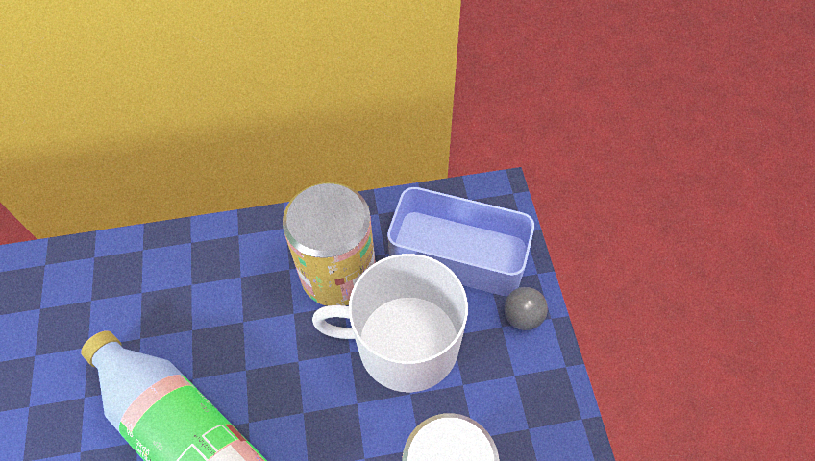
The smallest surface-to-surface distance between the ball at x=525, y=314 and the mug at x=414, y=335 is 44mm.
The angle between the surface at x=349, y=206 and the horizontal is 0°.
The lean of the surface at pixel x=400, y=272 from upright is 1°.
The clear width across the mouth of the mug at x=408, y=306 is 94mm.
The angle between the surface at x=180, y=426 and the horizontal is 9°.
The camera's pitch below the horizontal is 60°.
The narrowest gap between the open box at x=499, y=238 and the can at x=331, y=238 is 15mm.
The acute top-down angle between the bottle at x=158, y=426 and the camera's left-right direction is 42°.
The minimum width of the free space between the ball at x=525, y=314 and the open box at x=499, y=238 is 5mm.
